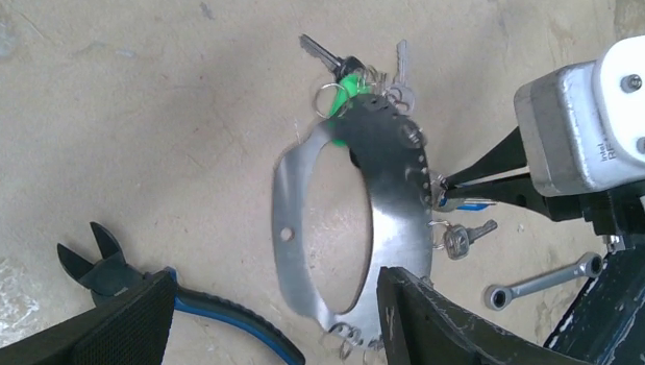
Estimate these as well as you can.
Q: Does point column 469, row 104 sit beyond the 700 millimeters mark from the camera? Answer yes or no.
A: no
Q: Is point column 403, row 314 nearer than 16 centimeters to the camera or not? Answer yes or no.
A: yes
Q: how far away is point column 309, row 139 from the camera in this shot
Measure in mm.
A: 290 millimeters
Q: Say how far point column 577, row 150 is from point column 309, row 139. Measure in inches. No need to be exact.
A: 7 inches
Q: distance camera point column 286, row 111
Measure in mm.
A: 283 millimeters
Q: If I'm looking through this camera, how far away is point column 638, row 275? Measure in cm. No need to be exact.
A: 44 centimeters
